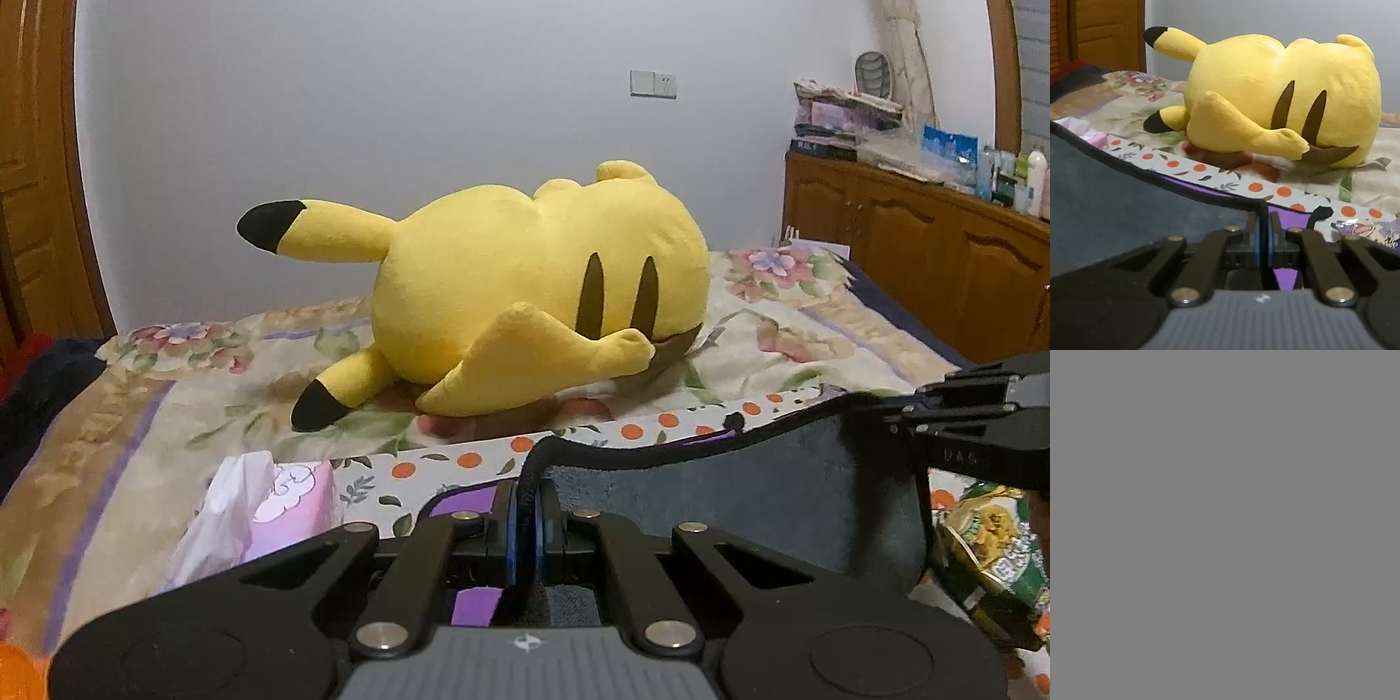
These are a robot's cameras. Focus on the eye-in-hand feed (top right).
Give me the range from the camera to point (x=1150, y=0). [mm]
It's about 1584 mm away.
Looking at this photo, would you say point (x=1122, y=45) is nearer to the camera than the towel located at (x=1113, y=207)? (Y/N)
N.
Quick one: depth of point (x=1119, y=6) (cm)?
Somewhere near 140.6 cm.
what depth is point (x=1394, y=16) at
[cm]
That's 97.4 cm.
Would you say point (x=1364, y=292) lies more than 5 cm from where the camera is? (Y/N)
Y.
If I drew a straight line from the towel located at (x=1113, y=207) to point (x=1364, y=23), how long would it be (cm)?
It's about 146.0 cm.
